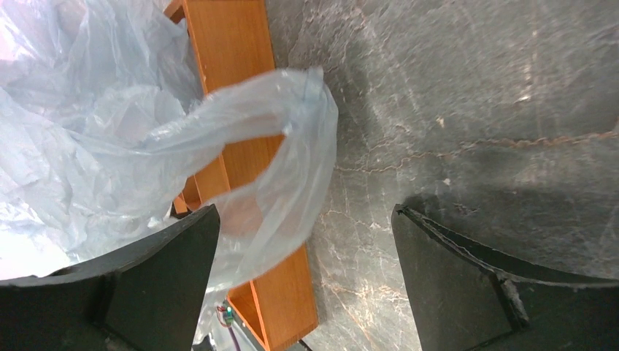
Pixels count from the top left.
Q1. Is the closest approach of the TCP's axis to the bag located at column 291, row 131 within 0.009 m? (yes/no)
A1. No.

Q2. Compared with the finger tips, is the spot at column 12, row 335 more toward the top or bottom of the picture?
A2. Bottom.

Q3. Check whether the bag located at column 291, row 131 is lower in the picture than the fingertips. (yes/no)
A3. No.

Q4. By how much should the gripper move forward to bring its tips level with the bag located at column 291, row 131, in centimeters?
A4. 3.5 cm.

